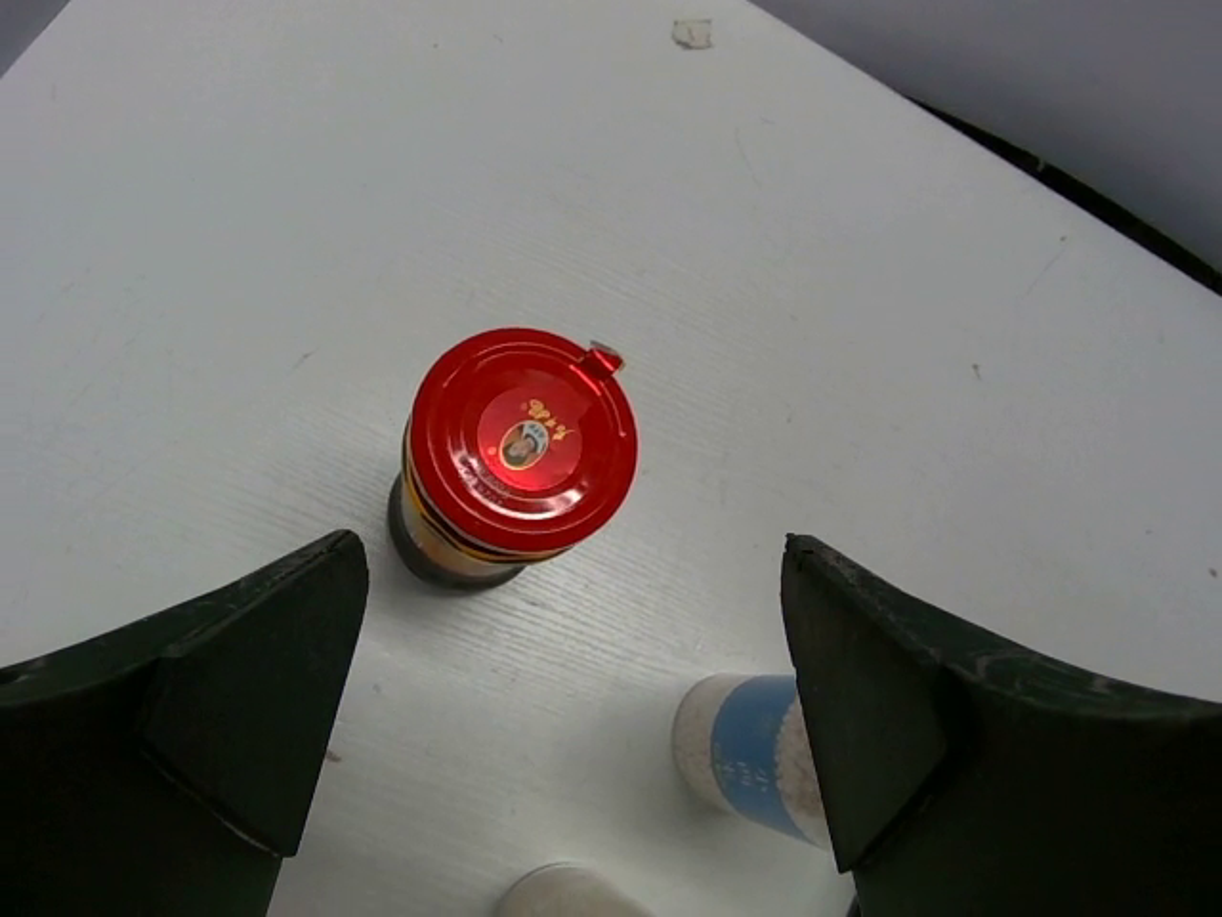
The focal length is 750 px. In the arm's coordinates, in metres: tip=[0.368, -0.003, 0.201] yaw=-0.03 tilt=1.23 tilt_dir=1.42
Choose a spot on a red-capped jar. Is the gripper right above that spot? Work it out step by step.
Red-capped jar: at (520, 438)
Going straight down, the gripper lands at: (435, 637)
Gap right in the image: about 0.001 m
Gap up in the image: about 0.042 m
Image right, in the arm's axes = (cos(yaw), sin(yaw)) = (cos(-0.03), sin(-0.03)) = (1.000, -0.030)
Image up, in the arm's axes = (-sin(yaw), cos(yaw)) = (0.030, 1.000)
Move = gap right * image right + gap up * image up = 0.001 * (1.000, -0.030) + 0.042 * (0.030, 1.000) = (0.002, 0.042) m
Goal = tip + move = (0.368, -0.003) + (0.002, 0.042) = (0.370, 0.039) m
Distance to move = sqrt(0.002^2 + 0.042^2) = 0.042 m
Lined up (within 0.02 m)? 0.042 >= 0.02, so no
